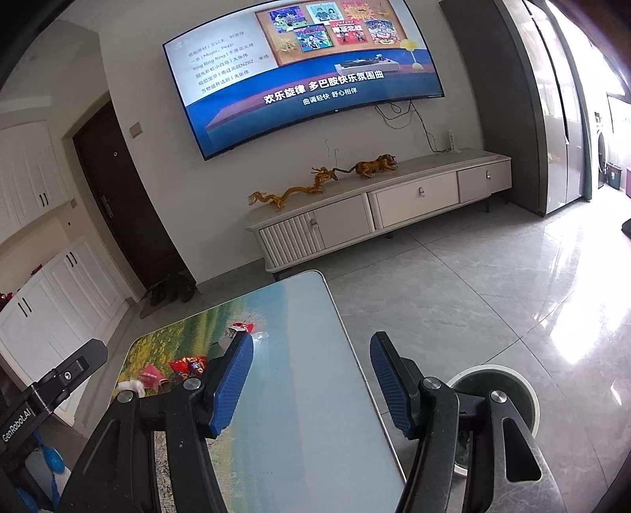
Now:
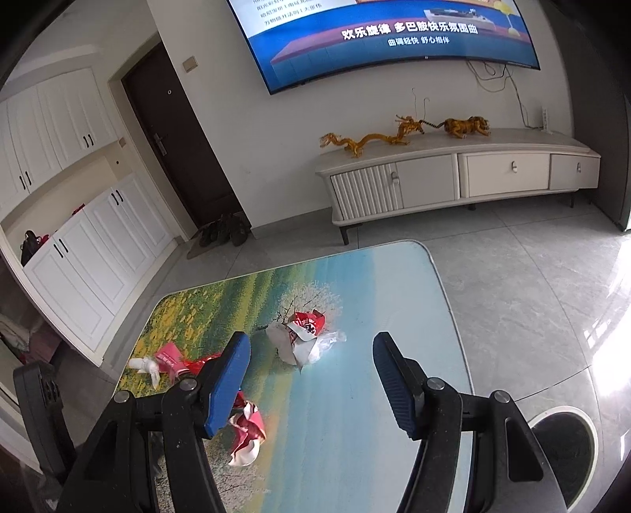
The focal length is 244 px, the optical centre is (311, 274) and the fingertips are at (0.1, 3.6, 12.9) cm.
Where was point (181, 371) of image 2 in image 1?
[163, 381]
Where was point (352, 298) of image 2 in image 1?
[272, 314]
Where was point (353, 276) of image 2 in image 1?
[273, 301]
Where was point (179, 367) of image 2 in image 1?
[161, 379]
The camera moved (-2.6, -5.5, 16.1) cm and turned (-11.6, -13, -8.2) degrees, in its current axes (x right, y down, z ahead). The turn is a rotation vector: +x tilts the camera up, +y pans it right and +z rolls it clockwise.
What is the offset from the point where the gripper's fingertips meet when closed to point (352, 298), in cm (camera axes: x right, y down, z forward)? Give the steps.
Same point in image 1: (272, 314)
Lens distortion: small
Without the rotation = (272, 314) rotated by (11.6, 13, 8.2) degrees = (326, 262)
Shift in y = 262 − 298 = -36 px
Pixels from centre = 262 − 274 = -12 px
Depth = (focal length × move down − pixels from centre × move ahead) / shift = (244 × (-5.5) − (-12) × 16.1) / (-36) = (-1342 − (-193.2)) / (-36) = -1148.8 / (-36) = 31.9 cm
Right of the camera = (x − centre x) × depth / focal length = (352 − 311) × 31.9 / 244 = 5.4 cm
Down from the camera = (y − centre y) × depth / focal length = (298 − 274) × 31.9 / 244 = 3.1 cm
Offset = (right, down, depth) − fingertips = (5.4, 3.1, 31.9) − (0.1, 3.6, 12.9) = (5.3, -0.5, 19.0) cm
Between the fingers? no
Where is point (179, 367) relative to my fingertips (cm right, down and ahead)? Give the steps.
Same point in image 1: (161, 379)
Lens distortion: too large to triangulate
Estimated depth ≈ 29.0 cm
Right of the camera ≈ -18.8 cm
Down from the camera ≈ 13.1 cm
Offset = (right, down, depth) − fingertips = (-18.8, 13.1, 29.0) − (0.1, 3.6, 12.9) = (-18.9, 9.5, 16.1) cm
Between the fingers? no
